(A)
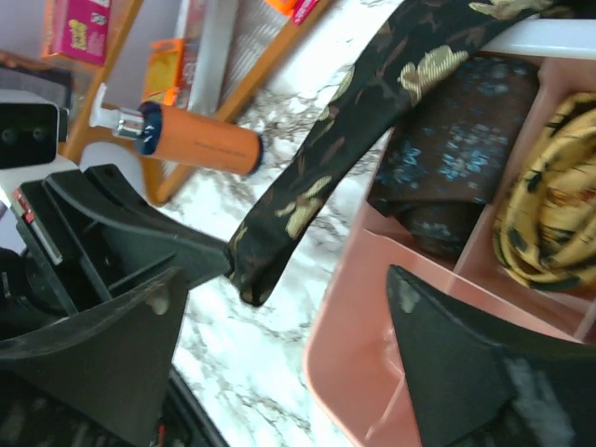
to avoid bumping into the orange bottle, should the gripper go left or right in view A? Right.
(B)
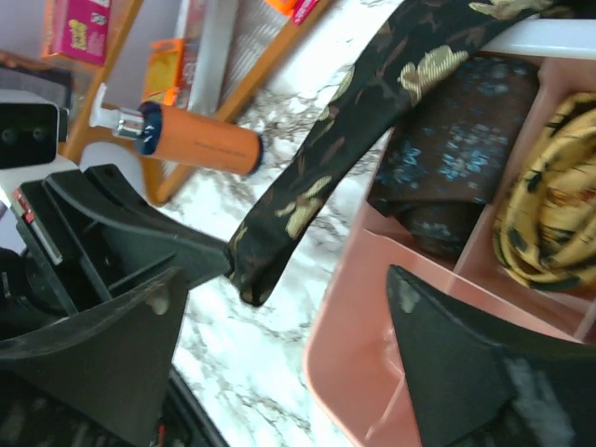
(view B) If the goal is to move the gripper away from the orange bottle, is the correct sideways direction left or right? Right.
